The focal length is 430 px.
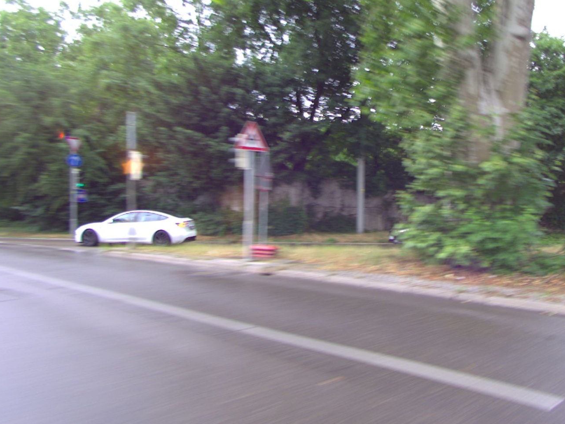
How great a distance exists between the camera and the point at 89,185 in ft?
82.0

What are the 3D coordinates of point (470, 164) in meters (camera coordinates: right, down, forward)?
(3.92, -0.94, 8.74)

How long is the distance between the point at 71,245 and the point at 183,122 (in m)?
6.78

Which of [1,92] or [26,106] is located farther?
[1,92]

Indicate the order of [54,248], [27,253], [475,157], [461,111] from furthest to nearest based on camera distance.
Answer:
[54,248]
[27,253]
[475,157]
[461,111]

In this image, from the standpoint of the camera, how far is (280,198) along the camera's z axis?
20847mm

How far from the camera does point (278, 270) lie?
9808 mm

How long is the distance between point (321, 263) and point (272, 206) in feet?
34.8

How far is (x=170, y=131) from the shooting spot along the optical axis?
20658 millimetres

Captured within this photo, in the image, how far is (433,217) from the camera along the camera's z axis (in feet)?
29.3

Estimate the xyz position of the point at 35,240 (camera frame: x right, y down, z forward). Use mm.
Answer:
(-10831, 1202, 20193)

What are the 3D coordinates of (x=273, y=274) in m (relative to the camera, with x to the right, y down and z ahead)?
(-0.18, 1.35, 9.85)

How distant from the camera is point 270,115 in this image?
2063 cm

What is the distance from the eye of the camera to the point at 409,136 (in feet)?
30.6

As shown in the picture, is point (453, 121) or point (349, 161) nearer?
point (453, 121)

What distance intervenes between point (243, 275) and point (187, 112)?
11.8 m

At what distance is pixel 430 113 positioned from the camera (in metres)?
8.61

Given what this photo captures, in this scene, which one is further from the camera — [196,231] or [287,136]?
[287,136]

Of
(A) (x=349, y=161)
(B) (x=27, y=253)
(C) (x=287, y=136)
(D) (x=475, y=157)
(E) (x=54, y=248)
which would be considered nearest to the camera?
(D) (x=475, y=157)

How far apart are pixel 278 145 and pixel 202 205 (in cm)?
770

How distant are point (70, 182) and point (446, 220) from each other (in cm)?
1942

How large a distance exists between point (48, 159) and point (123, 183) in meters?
3.53

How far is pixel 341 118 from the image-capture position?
22877mm
